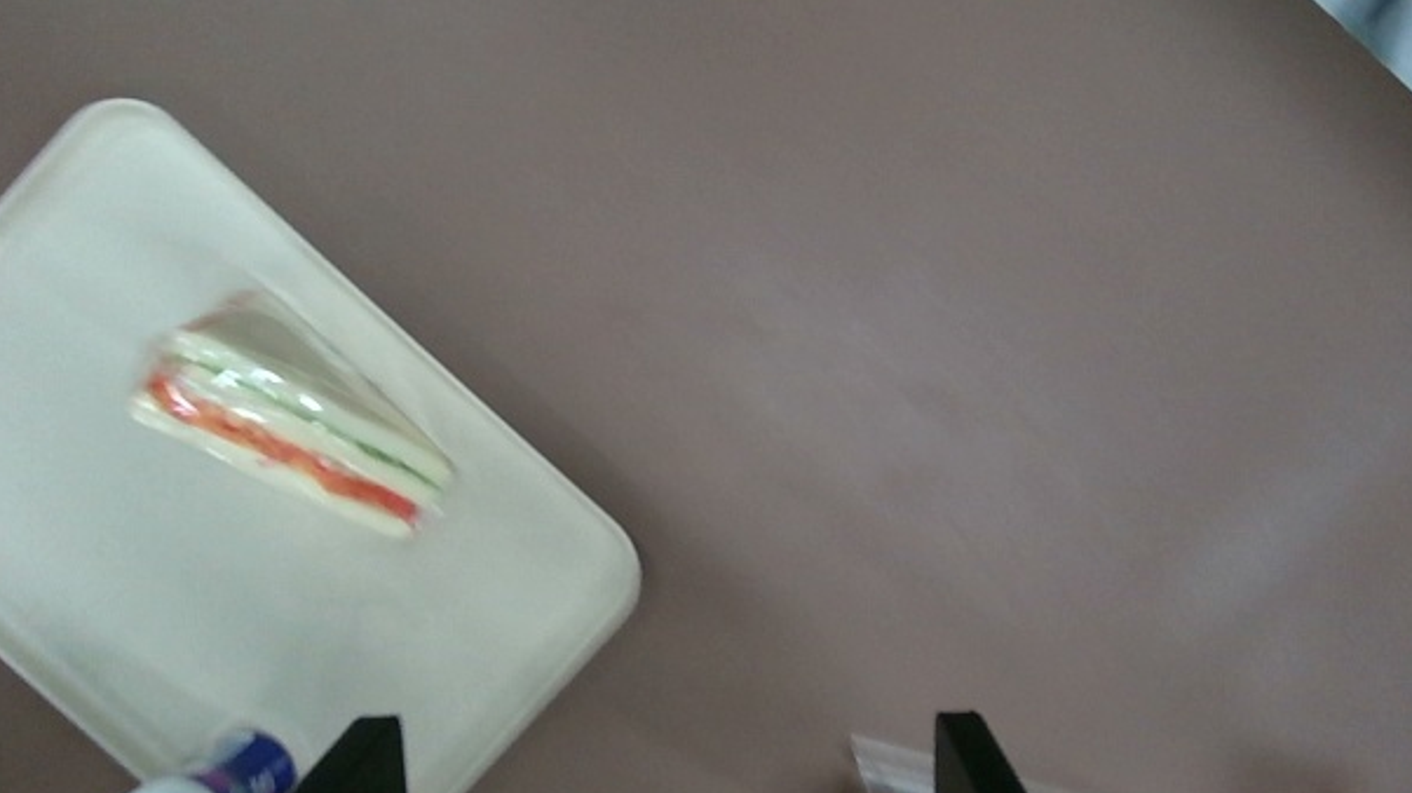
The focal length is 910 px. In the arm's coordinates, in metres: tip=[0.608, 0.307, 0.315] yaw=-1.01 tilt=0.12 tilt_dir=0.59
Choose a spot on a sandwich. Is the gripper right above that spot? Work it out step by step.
Sandwich: pixel (247, 385)
Going straight down, the gripper lands at: (723, 507)
Gap right in the picture ≈ -0.219 m
Gap up in the picture ≈ 0.068 m
Picture right, in the arm's axes = (cos(yaw), sin(yaw)) = (cos(-1.01), sin(-1.01)) = (0.532, -0.847)
Picture up, in the arm's axes = (-sin(yaw), cos(yaw)) = (0.847, 0.532)
Move = gap right * picture right + gap up * picture up = -0.219 * (0.532, -0.847) + 0.068 * (0.847, 0.532) = (-0.059, 0.222) m
New position = tip + move = (0.608, 0.307) + (-0.059, 0.222) = (0.549, 0.529) m
Length of the move = sqrt((-0.059)^2 + 0.222^2) = 0.230 m
Lined up (within 0.02 m)? 0.230 >= 0.02, so no
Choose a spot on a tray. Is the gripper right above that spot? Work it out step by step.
Tray: pixel (170, 597)
Going straight down, the gripper lands at: (723, 507)
Gap right in the picture ≈ -0.294 m
Gap up in the picture ≈ -0.042 m
Picture right, in the arm's axes = (cos(yaw), sin(yaw)) = (cos(-1.01), sin(-1.01)) = (0.532, -0.847)
Picture up, in the arm's axes = (-sin(yaw), cos(yaw)) = (0.847, 0.532)
Move = gap right * picture right + gap up * picture up = -0.294 * (0.532, -0.847) + (-0.042) * (0.847, 0.532) = (-0.192, 0.227) m
New position = tip + move = (0.608, 0.307) + (-0.192, 0.227) = (0.416, 0.534) m
Length of the move = sqrt((-0.192)^2 + 0.227^2) = 0.297 m
Lined up (within 0.02 m)? 0.297 >= 0.02, so no
